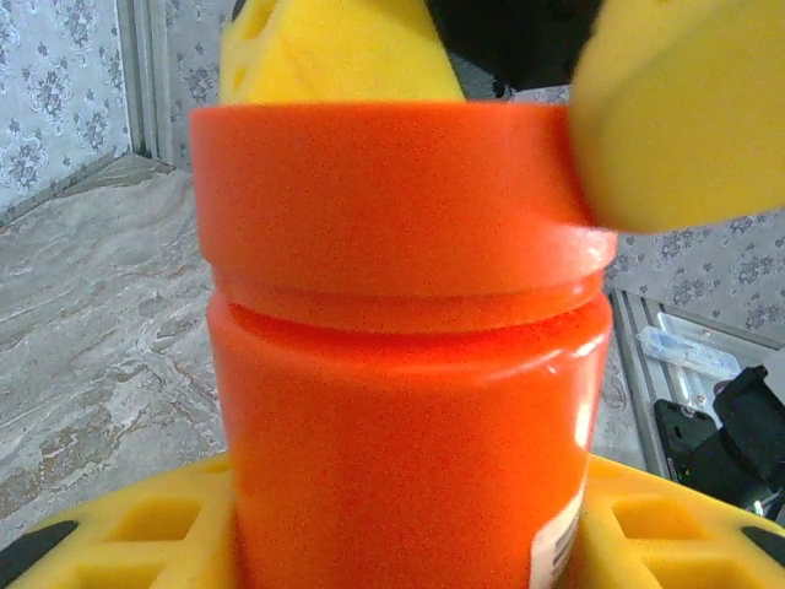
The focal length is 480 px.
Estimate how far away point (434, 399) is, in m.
0.044
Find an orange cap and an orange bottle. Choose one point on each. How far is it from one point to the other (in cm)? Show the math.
Orange cap: pixel (336, 207), depth ≈ 4.1 cm
Orange bottle: pixel (410, 313), depth ≈ 4.3 cm
Offset across the image ≈ 1.1 cm
Depth offset = 4.3 − 4.1 = 0.2 cm
Total distance = √(offset across the image² + depth offset²) = √(1.1² + 0.2²) = 1.1 cm
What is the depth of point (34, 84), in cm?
51.0
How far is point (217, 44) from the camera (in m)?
0.620
